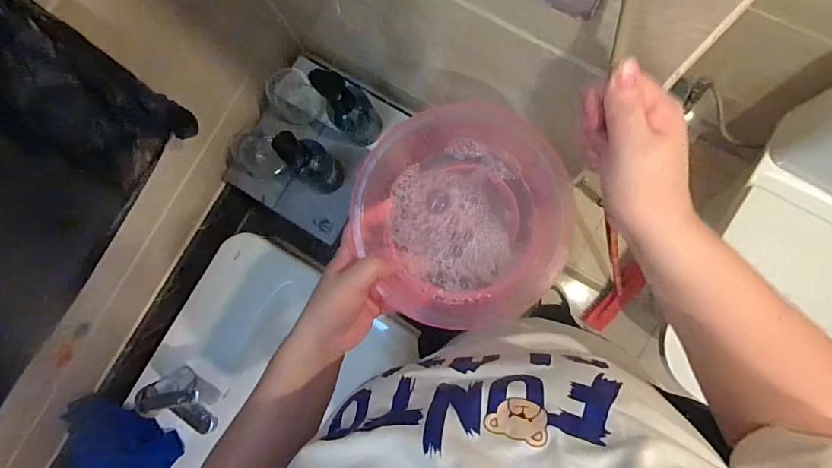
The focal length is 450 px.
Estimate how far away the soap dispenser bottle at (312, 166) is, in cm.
68.3
